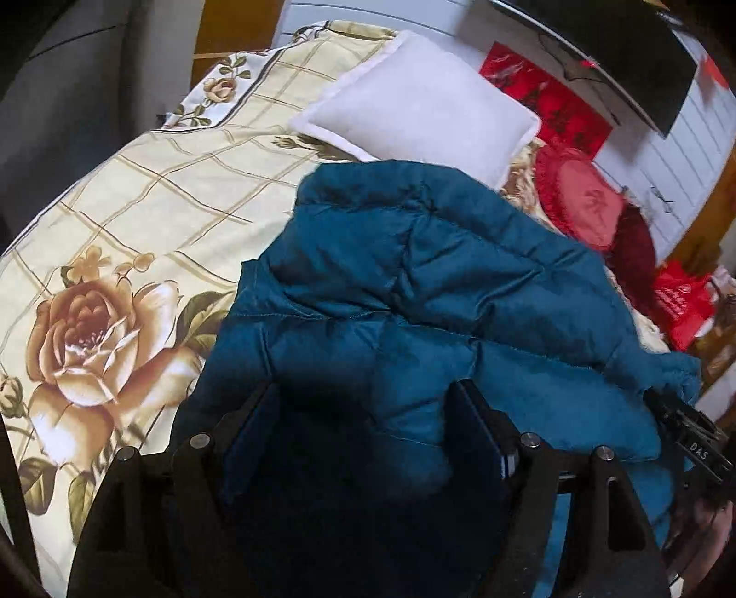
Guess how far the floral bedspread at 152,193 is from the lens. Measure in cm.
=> 23
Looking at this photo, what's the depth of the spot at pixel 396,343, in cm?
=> 12
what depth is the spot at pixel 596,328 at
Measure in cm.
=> 12
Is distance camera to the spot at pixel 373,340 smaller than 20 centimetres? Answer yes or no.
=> Yes.
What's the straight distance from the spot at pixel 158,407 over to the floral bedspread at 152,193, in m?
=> 0.24
